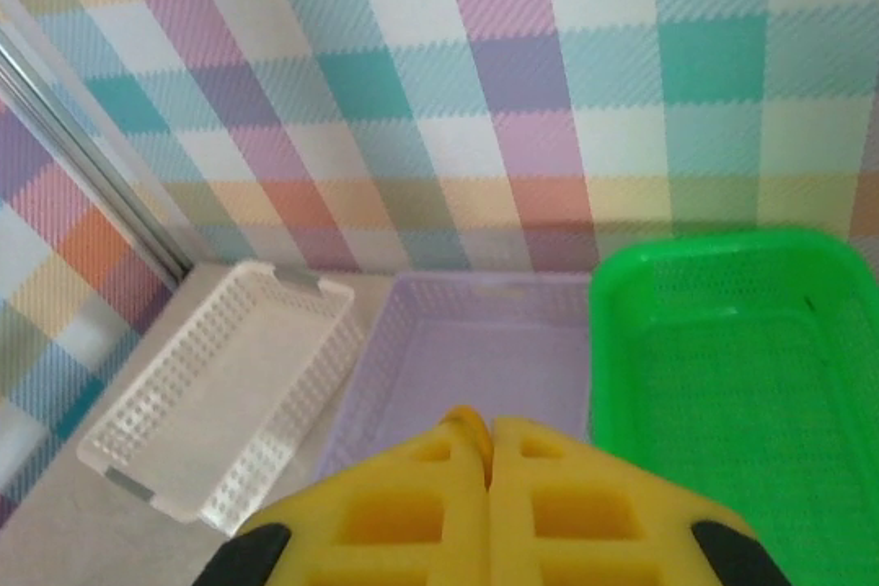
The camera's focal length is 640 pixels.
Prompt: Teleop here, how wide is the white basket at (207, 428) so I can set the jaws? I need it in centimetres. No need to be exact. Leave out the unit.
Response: 30

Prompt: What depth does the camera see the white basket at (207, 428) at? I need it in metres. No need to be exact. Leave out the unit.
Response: 0.78

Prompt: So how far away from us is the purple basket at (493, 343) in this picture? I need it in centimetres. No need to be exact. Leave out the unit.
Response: 77

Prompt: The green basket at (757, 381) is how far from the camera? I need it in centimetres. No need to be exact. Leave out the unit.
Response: 65

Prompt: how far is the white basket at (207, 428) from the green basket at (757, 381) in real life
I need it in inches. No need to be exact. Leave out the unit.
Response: 25

